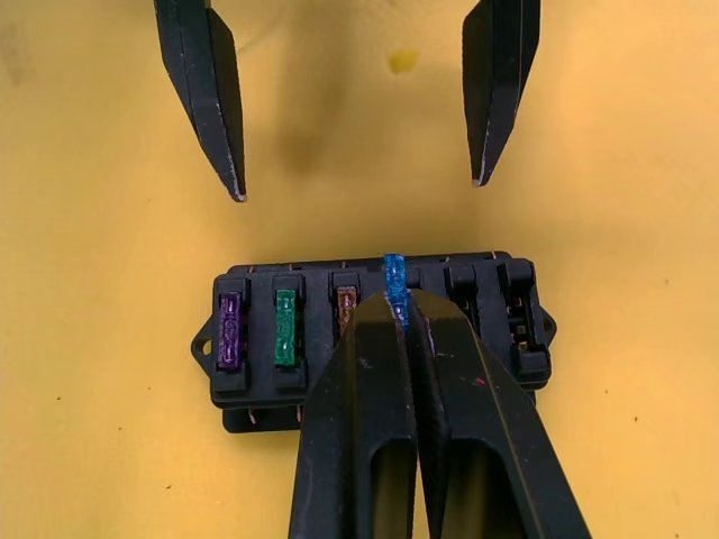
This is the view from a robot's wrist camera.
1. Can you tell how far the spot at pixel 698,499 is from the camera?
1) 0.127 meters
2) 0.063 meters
1) 0.127 meters
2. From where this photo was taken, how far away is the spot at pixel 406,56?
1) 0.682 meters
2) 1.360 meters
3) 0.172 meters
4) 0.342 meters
3) 0.172 meters
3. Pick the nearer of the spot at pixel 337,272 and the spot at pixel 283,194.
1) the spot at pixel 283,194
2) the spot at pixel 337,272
2) the spot at pixel 337,272
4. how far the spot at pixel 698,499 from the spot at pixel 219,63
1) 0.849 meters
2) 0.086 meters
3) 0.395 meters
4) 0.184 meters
4) 0.184 meters
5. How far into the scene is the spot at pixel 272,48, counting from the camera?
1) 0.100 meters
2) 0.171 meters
2) 0.171 meters
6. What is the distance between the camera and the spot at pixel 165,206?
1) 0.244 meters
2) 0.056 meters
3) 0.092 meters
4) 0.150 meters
4) 0.150 meters
